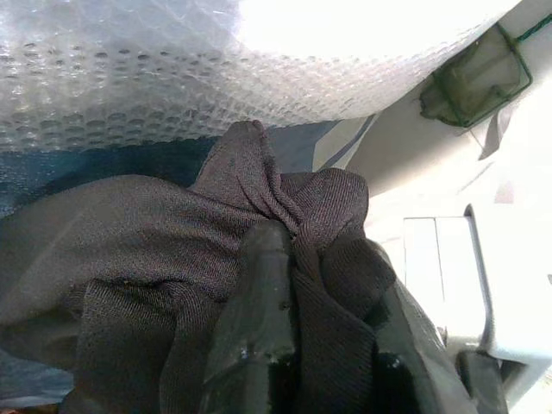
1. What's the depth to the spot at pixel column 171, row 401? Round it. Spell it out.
Eight centimetres
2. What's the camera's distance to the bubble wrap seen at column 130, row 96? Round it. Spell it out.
Fourteen centimetres
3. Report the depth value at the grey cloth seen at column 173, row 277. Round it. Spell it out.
Ten centimetres
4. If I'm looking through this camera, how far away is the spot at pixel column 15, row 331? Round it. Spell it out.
Thirteen centimetres
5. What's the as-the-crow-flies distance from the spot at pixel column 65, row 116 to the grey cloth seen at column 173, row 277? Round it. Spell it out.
Nine centimetres
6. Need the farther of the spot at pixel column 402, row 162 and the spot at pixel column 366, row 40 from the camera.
The spot at pixel column 402, row 162
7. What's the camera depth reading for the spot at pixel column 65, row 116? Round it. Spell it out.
Fourteen centimetres
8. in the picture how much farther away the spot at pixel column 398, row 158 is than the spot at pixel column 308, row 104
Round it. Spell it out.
Twenty-two centimetres
